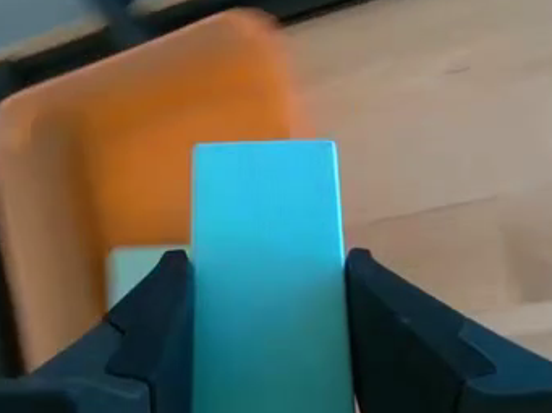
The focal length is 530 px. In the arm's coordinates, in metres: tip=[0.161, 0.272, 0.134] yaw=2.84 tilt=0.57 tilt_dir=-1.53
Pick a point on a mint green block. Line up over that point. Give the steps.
Mint green block: at (266, 235)
Going straight down, the gripper lands at: (265, 283)
Offset right in the picture ~ 0.002 m
Offset up in the picture ~ 0.009 m
Picture right, in the arm's axes = (cos(yaw), sin(yaw)) = (cos(2.84), sin(2.84)) = (-0.955, 0.297)
Picture up, in the arm's axes = (-sin(yaw), cos(yaw)) = (-0.297, -0.955)
Move = offset right * picture right + offset up * picture up = 0.002 * (-0.955, 0.297) + 0.009 * (-0.297, -0.955) = (-0.005, -0.008) m
Target = tip + move = (0.161, 0.272) + (-0.005, -0.008) = (0.156, 0.264) m
Length of the move = sqrt((-0.005)**2 + (-0.008)**2) = 0.009 m
Lined up before moving (within 0.02 m)? 0.009 < 0.02, so yes
